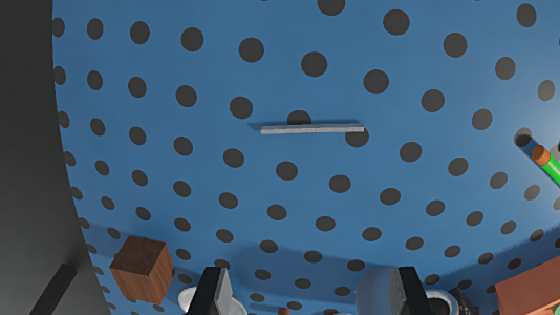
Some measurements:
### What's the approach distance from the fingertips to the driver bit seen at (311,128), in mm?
About 149 mm, forward only.

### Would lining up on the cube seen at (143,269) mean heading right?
no

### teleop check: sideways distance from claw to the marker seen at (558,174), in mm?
About 233 mm right, I think.

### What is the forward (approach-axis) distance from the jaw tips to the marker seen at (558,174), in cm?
Roughly 12.5 cm ahead of the tips.

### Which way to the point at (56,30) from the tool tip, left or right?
It's left for the point at (56,30).

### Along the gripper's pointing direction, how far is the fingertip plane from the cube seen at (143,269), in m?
0.128 m forward.

